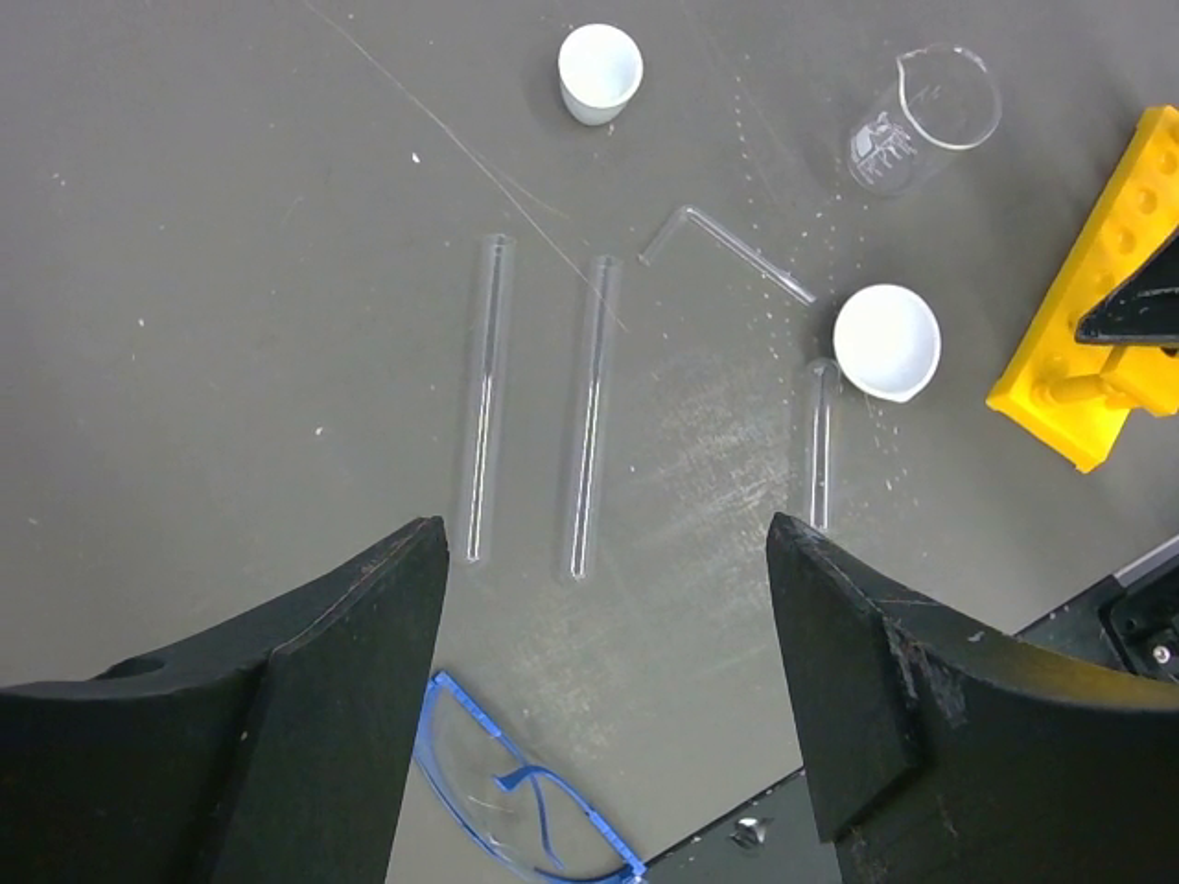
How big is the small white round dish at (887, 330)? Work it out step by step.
Real size ≈ 6.4 cm
Edges: (836, 320), (939, 361)
Size in the image = √((939 − 836)² + (361 − 320)²) = 111 px
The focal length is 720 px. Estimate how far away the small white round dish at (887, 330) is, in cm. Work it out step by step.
Depth = focal length × real size ÷ size in the image = 720 × 6.4 ÷ 111 = 41.5 cm
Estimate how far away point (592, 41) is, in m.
0.382
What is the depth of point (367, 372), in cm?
38.5
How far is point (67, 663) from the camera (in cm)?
35.2
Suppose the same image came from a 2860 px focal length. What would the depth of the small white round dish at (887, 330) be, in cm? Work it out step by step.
Depth = focal length × real size ÷ size in the image = 2860 × 6.4 ÷ 111 = 164.9 cm
